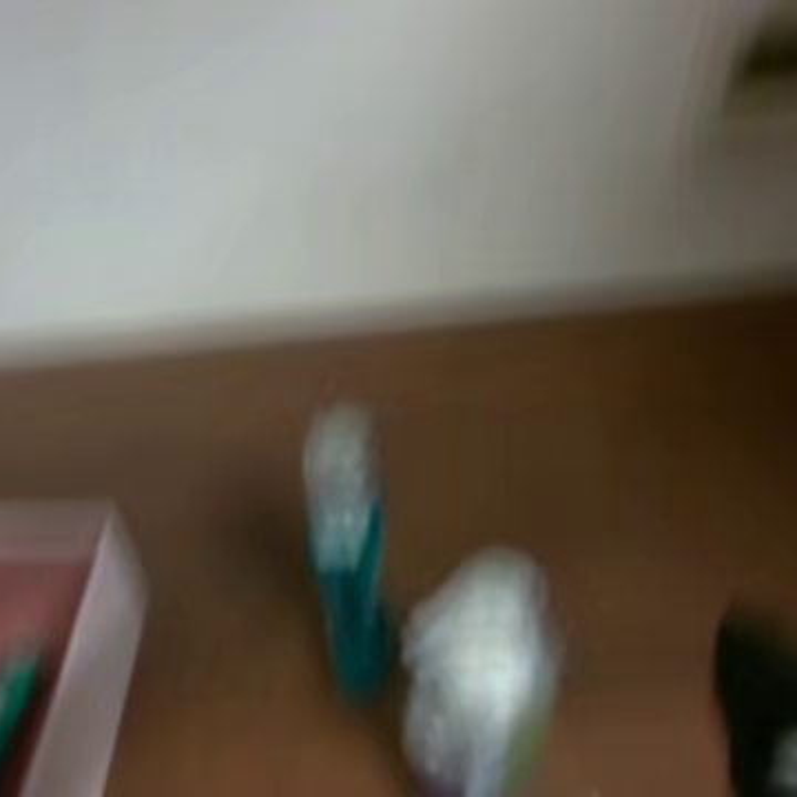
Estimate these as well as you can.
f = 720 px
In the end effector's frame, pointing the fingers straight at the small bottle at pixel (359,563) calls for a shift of 1 inch right and 6 inches down.
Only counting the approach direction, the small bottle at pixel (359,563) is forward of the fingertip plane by 9 inches.
